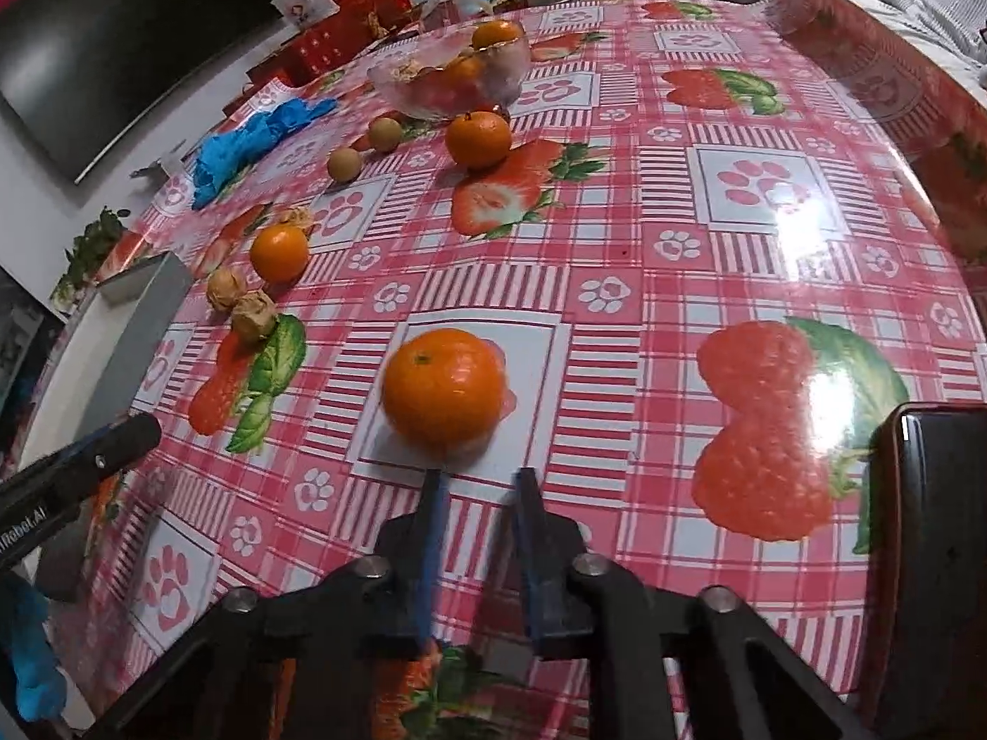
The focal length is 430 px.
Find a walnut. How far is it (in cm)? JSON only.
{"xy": [254, 315], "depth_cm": 20.4}
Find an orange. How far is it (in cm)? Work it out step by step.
Pixel: (445, 381)
Endpoints: (386, 414), (502, 366)
Apparent size = √((502 - 386)² + (414 - 366)²) = 126 px
Physical size ≈ 3.7 cm
Depth = focal length × physical size / apparent size = 430 × 3.7 / 126 = 12.6 cm
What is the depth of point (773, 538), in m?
0.10
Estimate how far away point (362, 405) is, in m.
0.17
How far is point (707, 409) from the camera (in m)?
0.12
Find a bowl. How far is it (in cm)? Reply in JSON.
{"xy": [445, 79], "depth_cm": 24.4}
